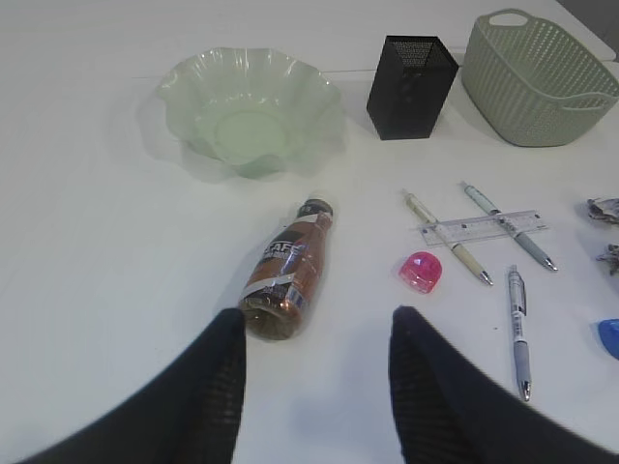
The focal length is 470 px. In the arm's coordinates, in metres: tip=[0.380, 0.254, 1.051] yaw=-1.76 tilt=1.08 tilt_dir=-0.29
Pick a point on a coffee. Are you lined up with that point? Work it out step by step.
Coffee: pixel (286, 272)
Where the gripper would land if lowered vertically: below the image
Gap right in the image: about 0.018 m
Gap up in the image: about 0.170 m
Image right, in the arm's axes = (cos(yaw), sin(yaw)) = (cos(-1.76), sin(-1.76)) = (-0.188, -0.982)
Image up, in the arm's axes = (-sin(yaw), cos(yaw)) = (0.982, -0.188)
Move = gap right * image right + gap up * image up = 0.018 * (-0.188, -0.982) + 0.170 * (0.982, -0.188) = (0.164, -0.050) m
Goal = tip + move = (0.380, 0.254) + (0.164, -0.050) = (0.544, 0.204) m
Length of the move = sqrt(0.164^2 + (-0.050)^2) = 0.171 m
Lined up (within 0.02 m)? 0.171 >= 0.02, so no
